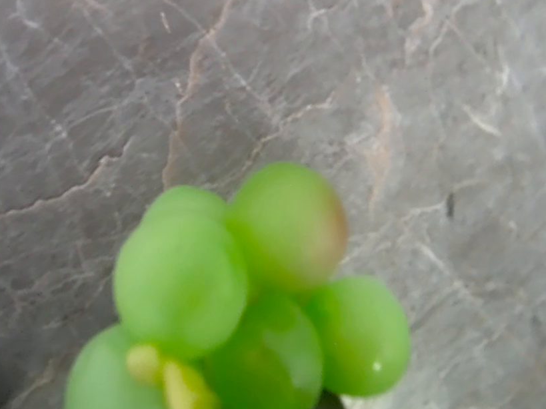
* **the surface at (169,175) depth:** 10.4 centimetres
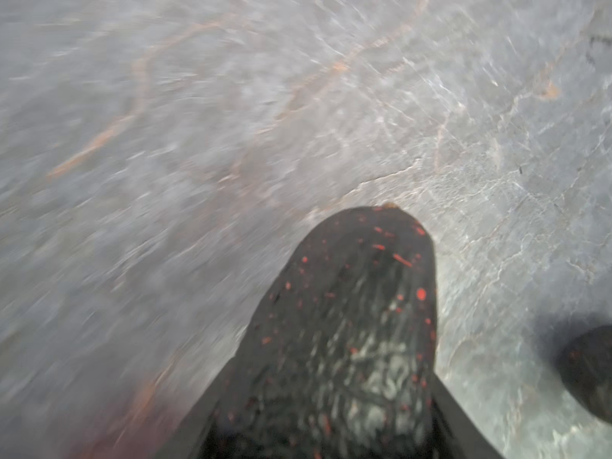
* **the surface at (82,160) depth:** 20.5 centimetres
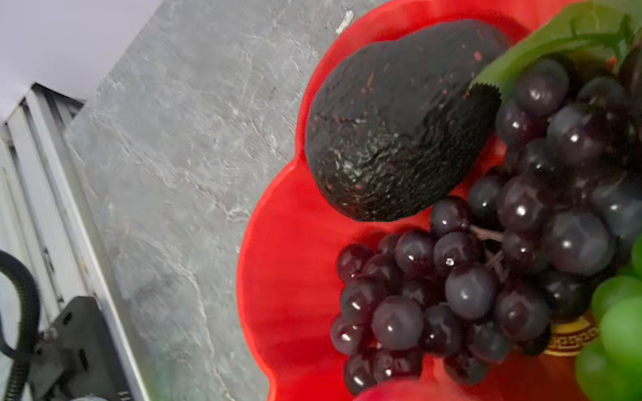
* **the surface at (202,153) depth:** 31.0 centimetres
